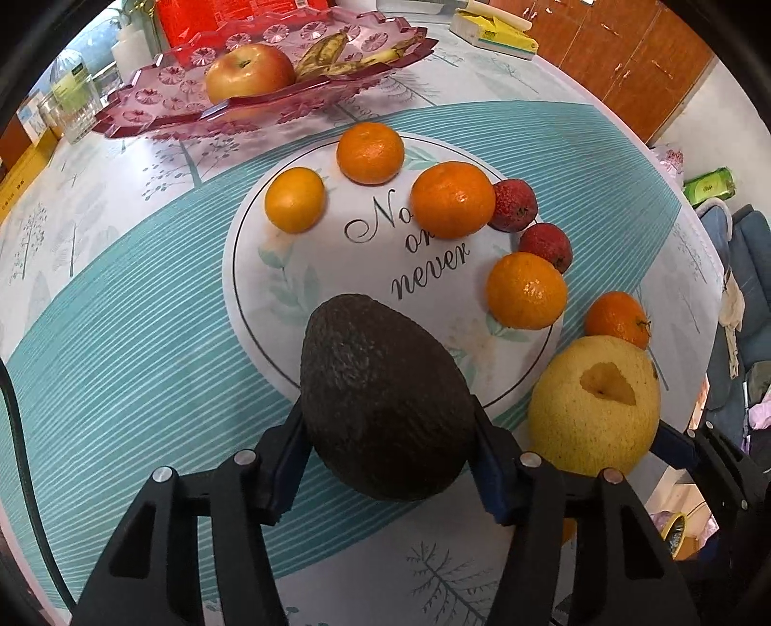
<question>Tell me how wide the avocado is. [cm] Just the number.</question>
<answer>5.5</answer>
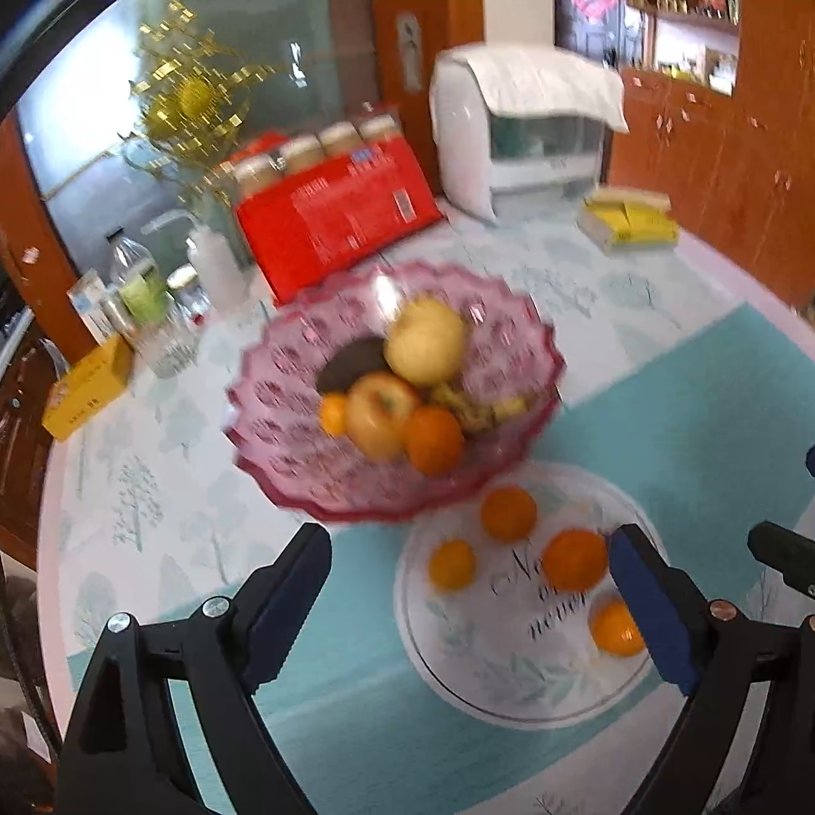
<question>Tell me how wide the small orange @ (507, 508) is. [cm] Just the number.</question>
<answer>3.9</answer>
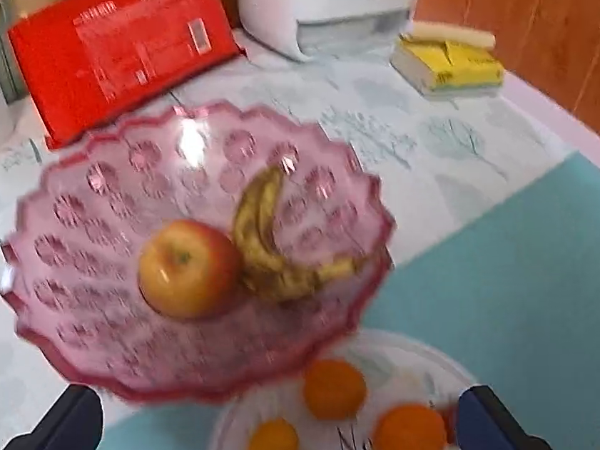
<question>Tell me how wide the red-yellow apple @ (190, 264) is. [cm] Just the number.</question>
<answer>6.6</answer>
